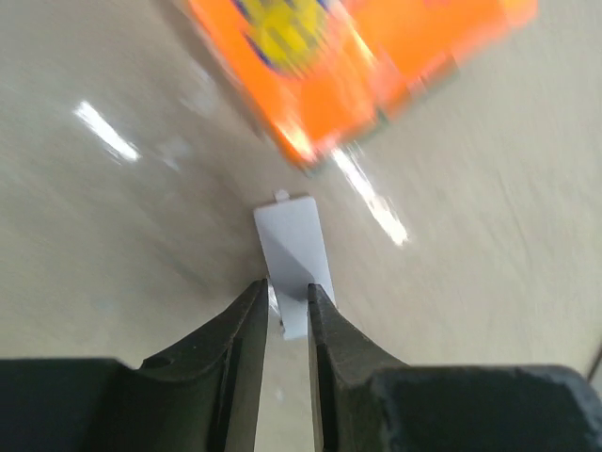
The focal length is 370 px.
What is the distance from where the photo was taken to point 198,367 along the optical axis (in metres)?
0.068

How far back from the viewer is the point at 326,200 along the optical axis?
144 mm

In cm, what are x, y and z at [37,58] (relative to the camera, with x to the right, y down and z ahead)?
(-8.2, -5.2, 11.1)

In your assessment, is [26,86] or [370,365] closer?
[370,365]

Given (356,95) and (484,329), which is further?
(484,329)

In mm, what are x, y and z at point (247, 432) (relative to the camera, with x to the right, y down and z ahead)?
(-18, 62, 112)

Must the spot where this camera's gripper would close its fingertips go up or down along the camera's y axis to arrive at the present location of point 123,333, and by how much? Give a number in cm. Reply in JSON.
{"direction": "down", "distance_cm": 1.8}

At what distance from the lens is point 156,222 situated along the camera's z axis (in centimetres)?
13.4

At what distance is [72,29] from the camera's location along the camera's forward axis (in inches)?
4.33

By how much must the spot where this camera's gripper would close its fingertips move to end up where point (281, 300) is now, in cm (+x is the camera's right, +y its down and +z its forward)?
(-0.3, 0.6, 0.7)

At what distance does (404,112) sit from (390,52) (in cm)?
5.7

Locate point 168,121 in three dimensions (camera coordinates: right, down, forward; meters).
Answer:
(-0.047, -0.036, 0.123)

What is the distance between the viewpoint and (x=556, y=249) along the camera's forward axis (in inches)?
6.86

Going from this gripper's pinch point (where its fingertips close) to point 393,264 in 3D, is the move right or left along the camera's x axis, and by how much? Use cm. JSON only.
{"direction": "right", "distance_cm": 4.6}

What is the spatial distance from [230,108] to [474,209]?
10.9 centimetres

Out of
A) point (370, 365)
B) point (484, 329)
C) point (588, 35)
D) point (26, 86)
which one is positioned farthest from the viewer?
point (484, 329)

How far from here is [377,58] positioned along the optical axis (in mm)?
84

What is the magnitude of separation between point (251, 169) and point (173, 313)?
6.7cm

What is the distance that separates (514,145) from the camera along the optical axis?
15.1cm

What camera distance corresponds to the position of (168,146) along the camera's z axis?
12.6 cm

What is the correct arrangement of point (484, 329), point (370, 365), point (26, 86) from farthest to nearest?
1. point (484, 329)
2. point (26, 86)
3. point (370, 365)

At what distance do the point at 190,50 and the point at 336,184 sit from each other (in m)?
0.068

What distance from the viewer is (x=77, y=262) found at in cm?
13.4

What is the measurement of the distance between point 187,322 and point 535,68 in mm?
172

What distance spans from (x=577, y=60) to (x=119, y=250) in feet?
0.629

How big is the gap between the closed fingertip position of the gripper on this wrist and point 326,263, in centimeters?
2.0

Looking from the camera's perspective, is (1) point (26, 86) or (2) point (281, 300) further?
(2) point (281, 300)
